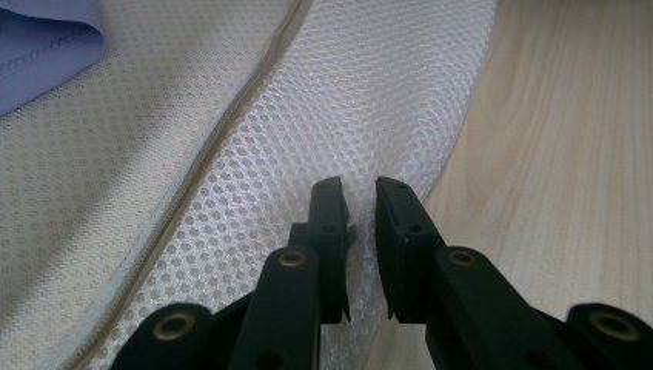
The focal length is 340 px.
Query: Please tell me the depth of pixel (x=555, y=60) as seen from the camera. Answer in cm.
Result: 16
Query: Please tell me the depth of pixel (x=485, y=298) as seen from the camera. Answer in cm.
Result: 6
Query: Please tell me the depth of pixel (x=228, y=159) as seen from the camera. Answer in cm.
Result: 10
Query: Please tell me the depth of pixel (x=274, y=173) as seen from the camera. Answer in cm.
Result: 10
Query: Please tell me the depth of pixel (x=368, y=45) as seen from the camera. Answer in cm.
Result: 13
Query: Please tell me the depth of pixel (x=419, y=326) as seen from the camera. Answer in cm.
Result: 9
